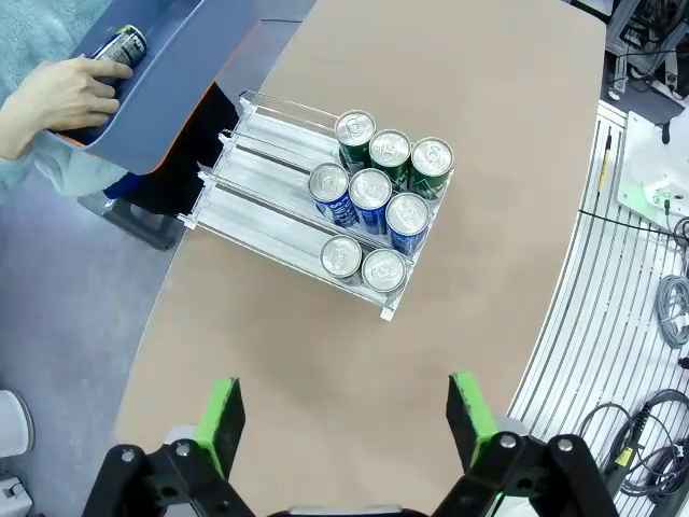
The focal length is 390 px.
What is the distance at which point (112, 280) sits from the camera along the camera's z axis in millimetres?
1644

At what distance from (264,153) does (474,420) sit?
0.596 metres

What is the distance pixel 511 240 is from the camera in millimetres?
559

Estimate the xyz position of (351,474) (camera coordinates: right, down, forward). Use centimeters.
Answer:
(0.9, 32.8, 53.5)

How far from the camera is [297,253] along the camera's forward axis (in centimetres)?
59.3

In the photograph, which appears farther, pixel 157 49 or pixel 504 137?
pixel 504 137

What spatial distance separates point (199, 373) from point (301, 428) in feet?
0.628

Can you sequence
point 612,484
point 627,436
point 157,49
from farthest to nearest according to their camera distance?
1. point 627,436
2. point 612,484
3. point 157,49

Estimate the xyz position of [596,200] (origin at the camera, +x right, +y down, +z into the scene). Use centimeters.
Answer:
(51.7, -12.5, 67.4)

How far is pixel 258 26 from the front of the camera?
1781 millimetres

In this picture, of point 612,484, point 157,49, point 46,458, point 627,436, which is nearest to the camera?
point 157,49

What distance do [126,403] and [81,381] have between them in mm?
1402

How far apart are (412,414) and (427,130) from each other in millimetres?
447

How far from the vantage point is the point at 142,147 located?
0.367 metres

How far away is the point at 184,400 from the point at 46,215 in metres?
1.975

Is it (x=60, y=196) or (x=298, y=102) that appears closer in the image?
(x=298, y=102)

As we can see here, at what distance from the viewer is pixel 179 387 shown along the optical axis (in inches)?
23.30

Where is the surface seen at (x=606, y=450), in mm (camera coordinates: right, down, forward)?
(532, 386, 593)

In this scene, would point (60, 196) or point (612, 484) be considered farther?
point (60, 196)

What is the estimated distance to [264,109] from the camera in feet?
2.113

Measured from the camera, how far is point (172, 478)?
0.090 metres

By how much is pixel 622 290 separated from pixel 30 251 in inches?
106.03

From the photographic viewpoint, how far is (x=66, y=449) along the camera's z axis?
1527mm
